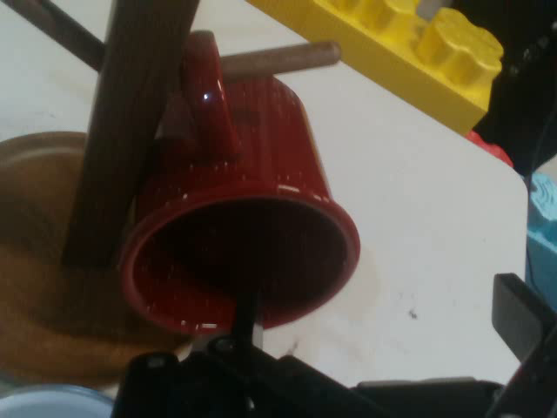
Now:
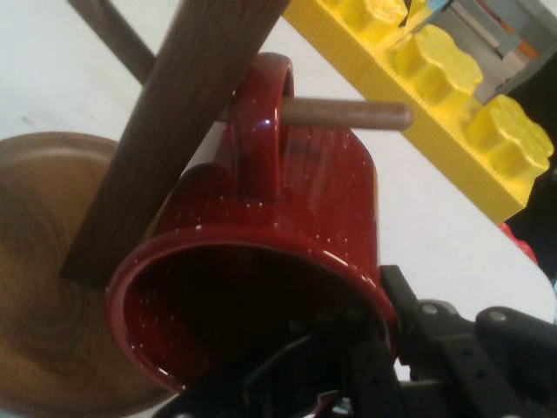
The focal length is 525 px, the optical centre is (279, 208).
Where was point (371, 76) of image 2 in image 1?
[313, 17]
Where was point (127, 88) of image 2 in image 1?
[82, 81]
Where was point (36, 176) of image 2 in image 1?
[17, 180]
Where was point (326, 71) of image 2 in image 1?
[266, 22]
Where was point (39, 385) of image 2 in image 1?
[69, 359]
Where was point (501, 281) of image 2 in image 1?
[470, 183]
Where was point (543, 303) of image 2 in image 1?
[513, 194]
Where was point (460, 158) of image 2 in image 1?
[416, 78]
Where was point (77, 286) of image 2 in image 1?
[80, 269]
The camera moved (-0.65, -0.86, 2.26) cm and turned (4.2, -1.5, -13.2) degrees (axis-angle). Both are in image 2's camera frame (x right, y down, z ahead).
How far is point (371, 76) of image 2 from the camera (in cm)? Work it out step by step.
Match in image 1: (313, 17)
Lens distortion: small
Without the rotation = (313, 17) rotated by (-4.2, 1.5, 13.2) degrees = (363, 73)
Shift in x = 363 − 371 = -8 px, too small to triangulate
Depth by eye ≈ 76.9 cm
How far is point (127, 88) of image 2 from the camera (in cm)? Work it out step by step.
Match in image 1: (82, 81)
Lens distortion: small
Without the rotation = (82, 81) rotated by (-4.2, 1.5, 13.2) degrees = (130, 83)
Shift in y = 83 − 88 = -5 px, too small to triangulate
Depth by eye ≈ 34.5 cm
